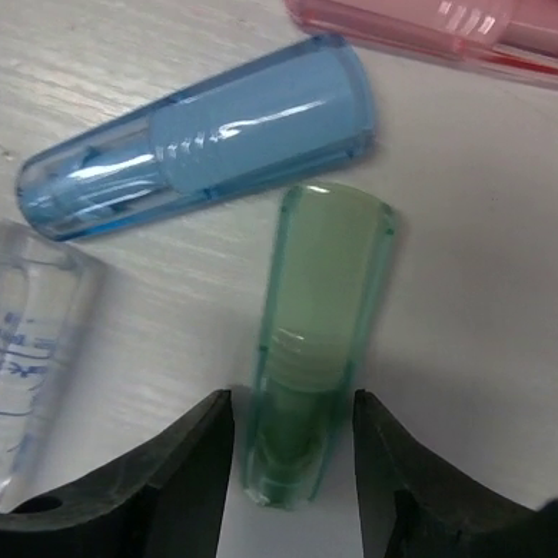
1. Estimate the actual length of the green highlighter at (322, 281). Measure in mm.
Roughly 83 millimetres.
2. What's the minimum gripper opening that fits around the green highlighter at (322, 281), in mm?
I'd say 28 millimetres.
